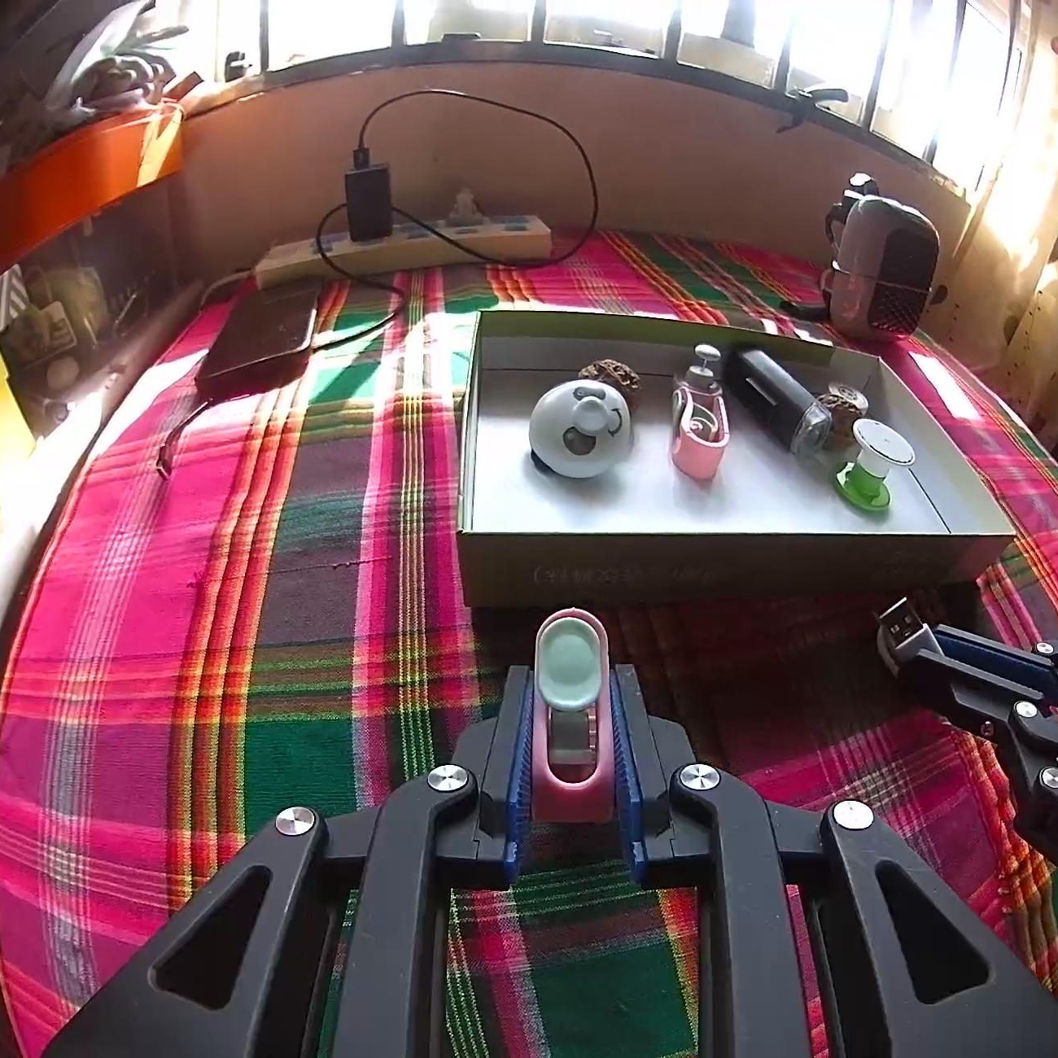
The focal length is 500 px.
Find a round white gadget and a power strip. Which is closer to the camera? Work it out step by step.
Round white gadget: pixel (579, 424), depth ≈ 19.0 cm
Power strip: pixel (503, 237), depth ≈ 35.2 cm
Depths: 19.0 < 35.2
Answer: round white gadget
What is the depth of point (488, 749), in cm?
8.9
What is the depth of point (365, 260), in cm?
33.3
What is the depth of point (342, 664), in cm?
14.2
